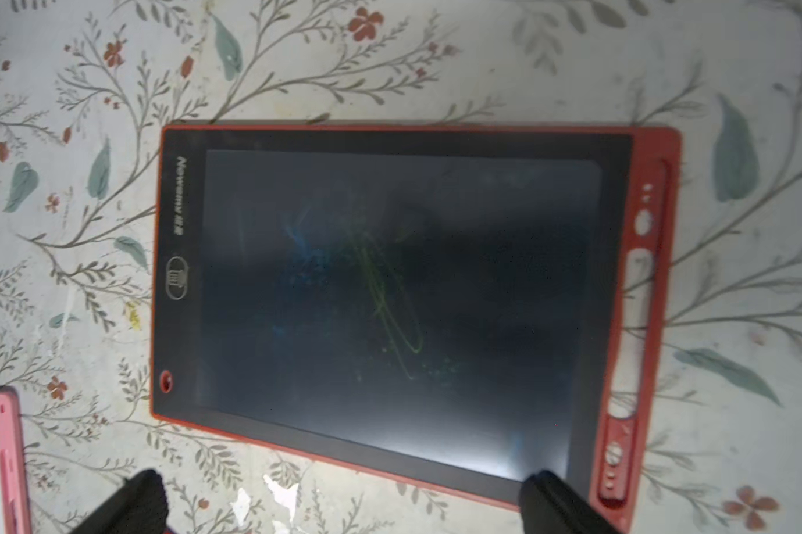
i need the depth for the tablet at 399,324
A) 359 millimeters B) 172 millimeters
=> B
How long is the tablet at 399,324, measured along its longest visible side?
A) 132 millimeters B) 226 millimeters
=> B
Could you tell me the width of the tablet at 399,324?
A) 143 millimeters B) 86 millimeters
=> A
